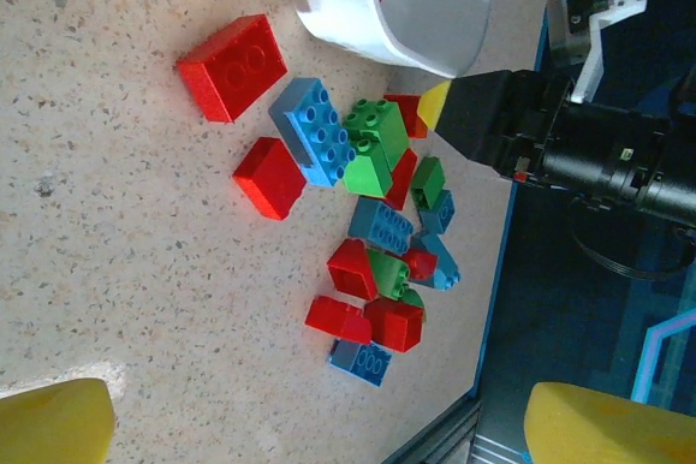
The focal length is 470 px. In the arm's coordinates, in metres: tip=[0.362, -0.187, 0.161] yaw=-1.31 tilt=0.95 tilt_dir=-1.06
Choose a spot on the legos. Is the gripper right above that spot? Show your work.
Legos: at (378, 251)
Going straight down, the gripper lands at: (12, 259)
Gap right in the picture ≈ 0.273 m
Gap up in the picture ≈ -0.064 m
Picture right, in the arm's axes = (cos(yaw), sin(yaw)) = (cos(-1.31), sin(-1.31)) = (0.258, -0.966)
Picture up, in the arm's axes = (-sin(yaw), cos(yaw)) = (0.966, 0.258)
Move = gap right × picture right + gap up × picture up = 0.273 × (0.258, -0.966) + (-0.064) × (0.966, 0.258) = (0.009, -0.280) m
Target = tip + move = (0.362, -0.187) + (0.009, -0.280) = (0.371, -0.467) m
Distance to move = √(0.009² + (-0.280)²) = 0.280 m
Lined up (within 0.02 m)? 0.280 ≥ 0.02, so no
